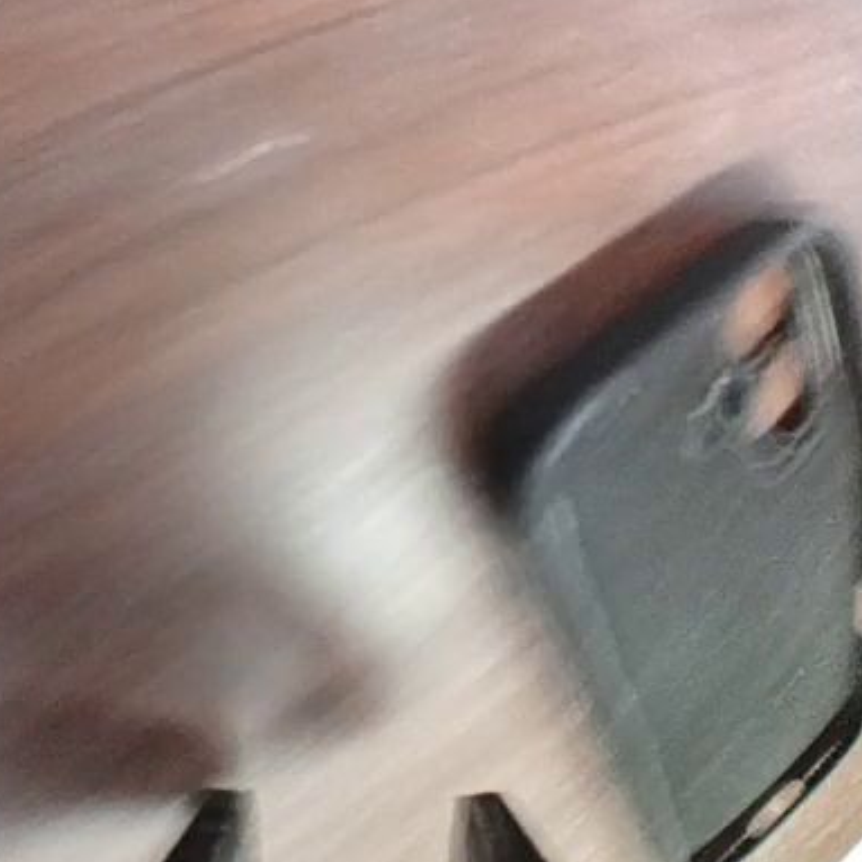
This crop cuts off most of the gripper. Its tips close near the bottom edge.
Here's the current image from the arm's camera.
Should you shift left or right to be lined up with the black soft phone case at 699,548? Tell me briefly.
Answer: Right, I think.
What distance along the pointing axis separates the jaws from the black soft phone case at 699,548? Tell me briefly.
Answer: Roughly 39 millimeters ahead of the tips.
